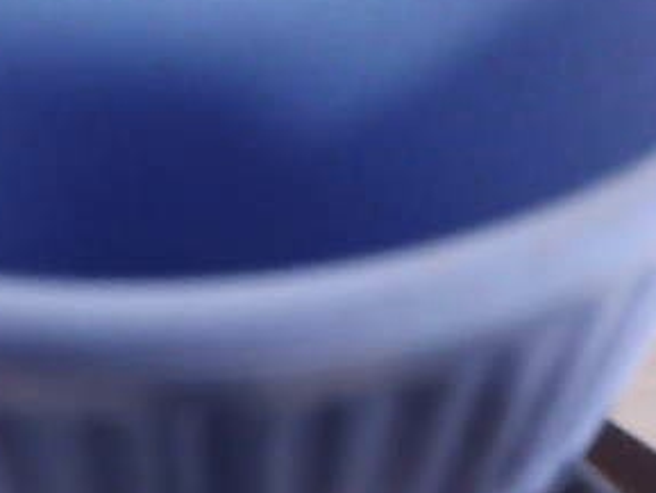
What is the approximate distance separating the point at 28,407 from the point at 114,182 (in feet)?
0.302

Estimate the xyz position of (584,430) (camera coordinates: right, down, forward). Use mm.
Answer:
(22, 16, 94)

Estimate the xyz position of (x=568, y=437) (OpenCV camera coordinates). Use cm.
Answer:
(2.0, 1.6, 9.0)

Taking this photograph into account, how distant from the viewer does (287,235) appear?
0.156m

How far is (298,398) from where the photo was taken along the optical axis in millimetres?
63

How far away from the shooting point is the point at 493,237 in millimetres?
75

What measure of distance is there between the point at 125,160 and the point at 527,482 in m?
0.082

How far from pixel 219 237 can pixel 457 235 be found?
0.040m

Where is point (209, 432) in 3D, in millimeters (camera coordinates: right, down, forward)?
(-7, 11, 63)

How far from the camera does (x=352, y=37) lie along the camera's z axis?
13.8cm

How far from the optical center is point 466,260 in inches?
2.80

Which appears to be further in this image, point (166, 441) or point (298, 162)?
point (298, 162)

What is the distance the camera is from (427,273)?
6.8 centimetres

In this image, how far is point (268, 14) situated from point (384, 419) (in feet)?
0.274

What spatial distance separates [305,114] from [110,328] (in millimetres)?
89

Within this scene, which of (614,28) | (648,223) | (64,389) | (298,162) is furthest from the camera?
(298,162)

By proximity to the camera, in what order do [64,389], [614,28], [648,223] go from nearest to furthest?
[64,389] < [648,223] < [614,28]

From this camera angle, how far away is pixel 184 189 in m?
0.154

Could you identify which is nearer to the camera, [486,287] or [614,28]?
[486,287]

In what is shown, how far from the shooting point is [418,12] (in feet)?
0.434

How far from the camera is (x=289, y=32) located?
5.48 inches

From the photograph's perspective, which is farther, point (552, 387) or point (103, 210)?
point (103, 210)

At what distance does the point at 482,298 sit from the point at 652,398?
13.12 inches
